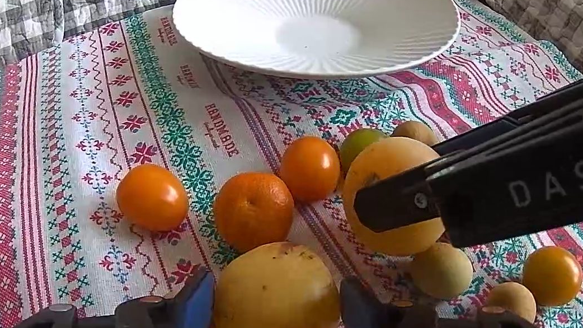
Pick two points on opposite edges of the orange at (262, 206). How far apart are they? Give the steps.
True span ~ 3.7 cm
Edges: (214, 221), (292, 198)
Apparent span = sqrt((292 - 214)**2 + (221 - 198)**2) = 81 px
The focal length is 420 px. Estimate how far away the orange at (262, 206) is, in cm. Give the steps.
Depth = focal length * true span / apparent span = 420 * 3.7 / 81 = 19.2 cm
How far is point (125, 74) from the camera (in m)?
0.30
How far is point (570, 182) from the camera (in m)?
0.06
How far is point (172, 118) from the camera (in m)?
0.26
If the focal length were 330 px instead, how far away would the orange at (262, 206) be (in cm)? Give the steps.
Depth = focal length * true span / apparent span = 330 * 3.7 / 81 = 15.1 cm
